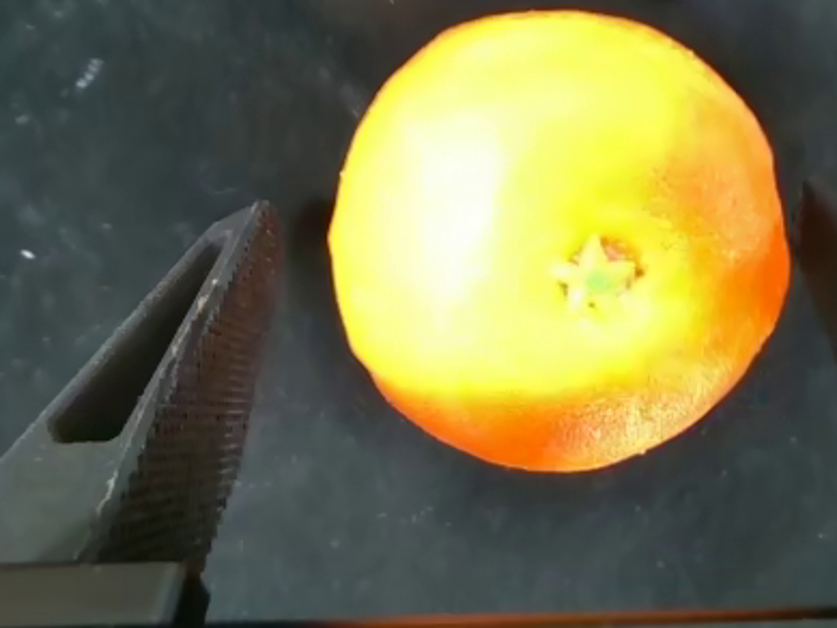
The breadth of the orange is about 0.065 meters.
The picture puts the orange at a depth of 0.089 meters.
